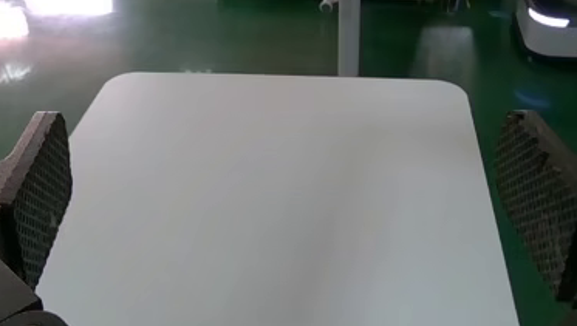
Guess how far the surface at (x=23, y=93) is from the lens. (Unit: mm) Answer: 2406 millimeters
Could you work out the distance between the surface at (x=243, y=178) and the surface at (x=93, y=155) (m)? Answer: 0.197 meters
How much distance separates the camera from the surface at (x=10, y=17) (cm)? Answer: 283.0 centimeters
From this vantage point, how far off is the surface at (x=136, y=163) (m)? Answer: 0.854 meters
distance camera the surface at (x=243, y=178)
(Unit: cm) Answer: 85.0 centimeters
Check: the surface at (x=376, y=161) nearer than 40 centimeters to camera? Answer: no
